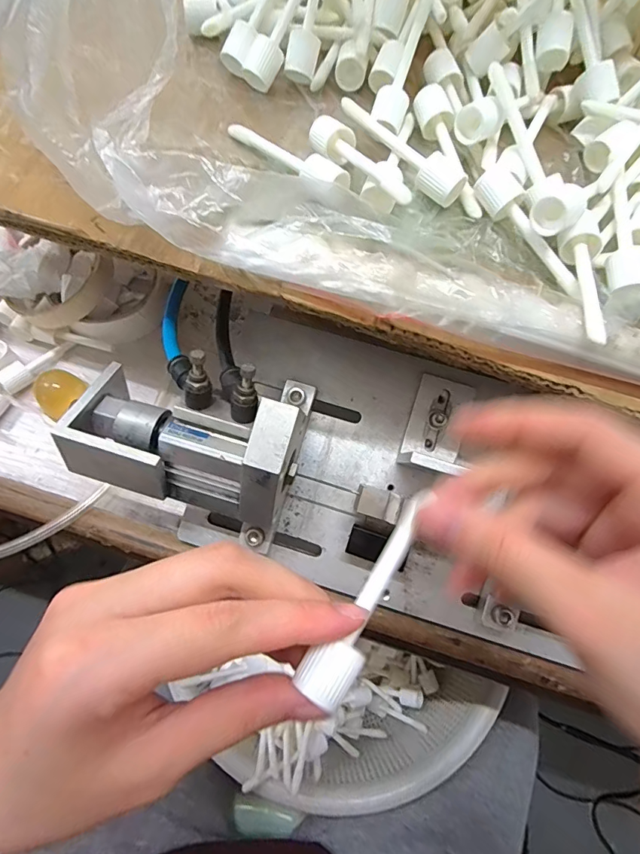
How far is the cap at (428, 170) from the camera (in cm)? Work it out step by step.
Endpoints: (340, 103), (462, 190)
Real size: about 7.6 cm
Size in the image = sqrt((462 - 340)^2 + (190 - 103)^2) = 150 px
Focal length: about 440 px
Distance = focal length * real size / size in the image = 440 * 7.6 / 150 = 22.3 cm
